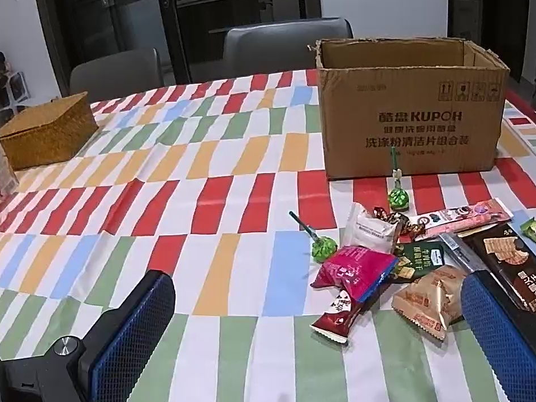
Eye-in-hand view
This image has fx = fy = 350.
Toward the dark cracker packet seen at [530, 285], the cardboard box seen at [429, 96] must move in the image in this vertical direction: down.
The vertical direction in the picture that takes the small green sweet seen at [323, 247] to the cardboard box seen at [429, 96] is up.
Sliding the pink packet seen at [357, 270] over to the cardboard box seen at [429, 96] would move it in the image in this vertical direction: up.
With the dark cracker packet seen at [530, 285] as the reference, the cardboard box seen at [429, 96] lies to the left in the picture.
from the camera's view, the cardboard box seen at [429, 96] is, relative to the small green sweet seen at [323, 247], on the right.
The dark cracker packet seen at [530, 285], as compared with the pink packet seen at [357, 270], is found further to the right in the image.
